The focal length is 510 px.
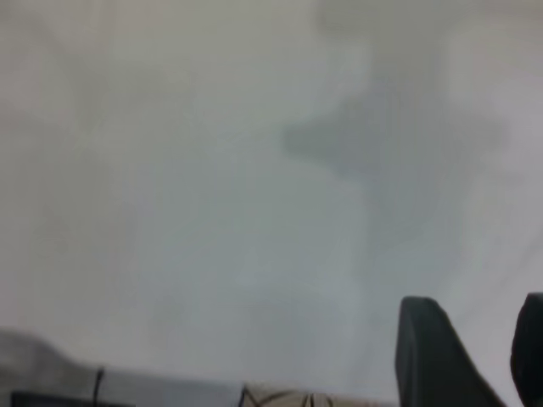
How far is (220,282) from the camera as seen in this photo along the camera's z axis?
41.6cm

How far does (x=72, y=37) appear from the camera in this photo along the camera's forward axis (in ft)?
1.198

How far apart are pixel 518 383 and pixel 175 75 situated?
0.308 metres

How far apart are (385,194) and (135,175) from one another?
0.190 meters

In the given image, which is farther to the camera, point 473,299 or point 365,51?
point 473,299

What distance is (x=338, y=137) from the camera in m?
0.380

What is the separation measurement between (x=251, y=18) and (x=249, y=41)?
16 millimetres

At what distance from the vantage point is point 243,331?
0.427 metres

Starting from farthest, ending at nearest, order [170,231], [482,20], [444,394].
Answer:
[170,231]
[482,20]
[444,394]

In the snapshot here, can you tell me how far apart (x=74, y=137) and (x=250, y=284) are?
0.175 metres

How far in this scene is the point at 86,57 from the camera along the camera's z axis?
369mm

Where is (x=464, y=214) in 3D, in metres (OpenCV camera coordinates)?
(0.150, 0.005, 0.394)

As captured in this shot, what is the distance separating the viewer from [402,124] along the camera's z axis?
0.376 meters

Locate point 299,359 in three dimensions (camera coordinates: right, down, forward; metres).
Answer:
(0.028, 0.126, 0.432)

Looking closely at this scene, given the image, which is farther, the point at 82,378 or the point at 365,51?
the point at 82,378

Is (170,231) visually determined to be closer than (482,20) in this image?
No

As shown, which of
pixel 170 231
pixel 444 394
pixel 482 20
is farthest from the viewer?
pixel 170 231

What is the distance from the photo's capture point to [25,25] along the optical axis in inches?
14.31

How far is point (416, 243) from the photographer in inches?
15.79

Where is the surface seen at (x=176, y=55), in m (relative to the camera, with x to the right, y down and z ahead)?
(-0.064, -0.108, 0.366)

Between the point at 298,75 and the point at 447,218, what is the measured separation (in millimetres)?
156

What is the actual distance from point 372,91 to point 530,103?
11.1 cm

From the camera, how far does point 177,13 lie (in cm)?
35.8
